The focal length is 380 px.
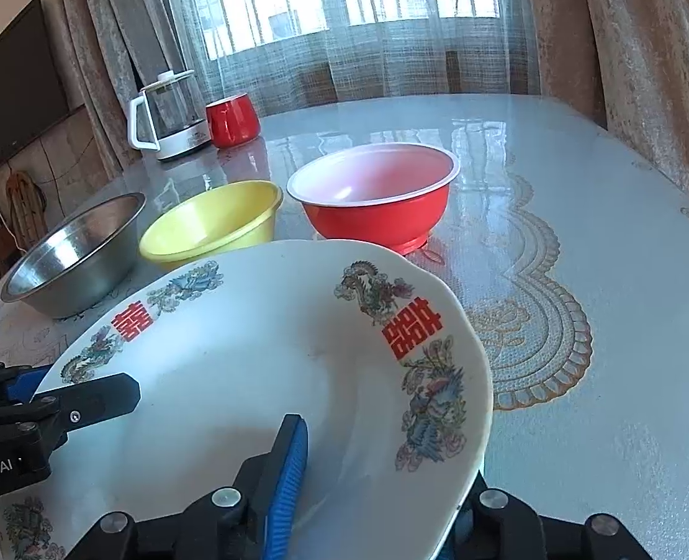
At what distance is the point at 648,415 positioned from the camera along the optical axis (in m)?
0.123

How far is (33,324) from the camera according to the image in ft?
0.970

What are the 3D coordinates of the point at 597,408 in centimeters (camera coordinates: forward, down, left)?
(13.4, 5.4, -11.2)

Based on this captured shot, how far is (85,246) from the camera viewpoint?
35.2cm

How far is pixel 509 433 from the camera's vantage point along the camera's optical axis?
0.137m

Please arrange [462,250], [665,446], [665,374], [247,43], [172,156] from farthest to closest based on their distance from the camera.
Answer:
[247,43] → [172,156] → [462,250] → [665,374] → [665,446]

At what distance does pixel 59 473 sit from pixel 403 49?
1093mm

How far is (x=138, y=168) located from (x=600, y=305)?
86.6 cm

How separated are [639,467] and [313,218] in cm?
22.2

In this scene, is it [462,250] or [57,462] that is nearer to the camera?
[57,462]

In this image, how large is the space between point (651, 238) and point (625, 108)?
636 mm

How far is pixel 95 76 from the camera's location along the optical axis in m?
0.978

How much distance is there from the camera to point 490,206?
0.293 m

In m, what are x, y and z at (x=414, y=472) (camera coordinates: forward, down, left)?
(0.091, 0.051, -0.018)

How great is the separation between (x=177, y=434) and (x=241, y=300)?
0.072 metres

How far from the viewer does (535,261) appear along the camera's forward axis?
0.736ft

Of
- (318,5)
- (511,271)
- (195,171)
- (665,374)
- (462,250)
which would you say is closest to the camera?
(665,374)

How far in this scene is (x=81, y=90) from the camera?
1015mm

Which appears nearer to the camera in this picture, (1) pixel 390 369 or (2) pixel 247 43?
(1) pixel 390 369

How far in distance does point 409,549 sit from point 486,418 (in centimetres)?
3.7

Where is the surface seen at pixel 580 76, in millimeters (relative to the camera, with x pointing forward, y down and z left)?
(699, -516, -557)

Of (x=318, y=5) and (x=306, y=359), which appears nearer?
(x=306, y=359)

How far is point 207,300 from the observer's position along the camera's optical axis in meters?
0.188
